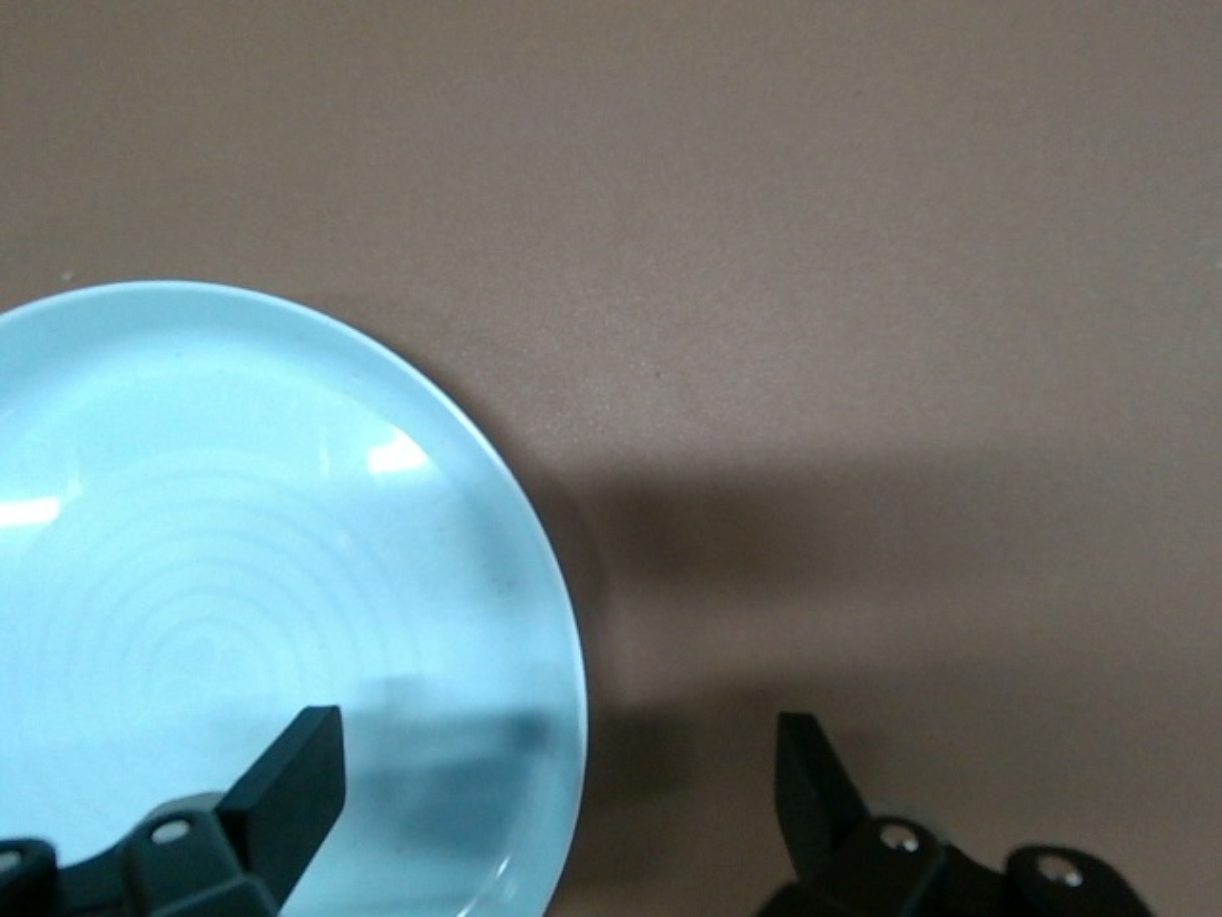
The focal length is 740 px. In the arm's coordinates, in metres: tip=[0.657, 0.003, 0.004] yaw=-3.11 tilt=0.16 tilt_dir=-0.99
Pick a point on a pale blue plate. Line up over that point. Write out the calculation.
Pale blue plate: at (256, 524)
Where the gripper would land: (567, 730)
Gap right in the picture ≈ -0.074 m
Gap up in the picture ≈ 0.046 m
Picture right, in the arm's axes = (cos(yaw), sin(yaw)) = (cos(-3.11), sin(-3.11)) = (-1.000, -0.032)
Picture up, in the arm's axes = (-sin(yaw), cos(yaw)) = (0.032, -1.000)
Move = gap right × picture right + gap up × picture up = -0.074 × (-1.000, -0.032) + 0.046 × (0.032, -1.000) = (0.075, -0.044) m
Goal = tip + move = (0.657, 0.003) + (0.075, -0.044) = (0.732, -0.041) m
Length of the move = √(0.075² + (-0.044)²) = 0.087 m
Already lined up (within 0.02 m)? 0.087 ≥ 0.02, so no
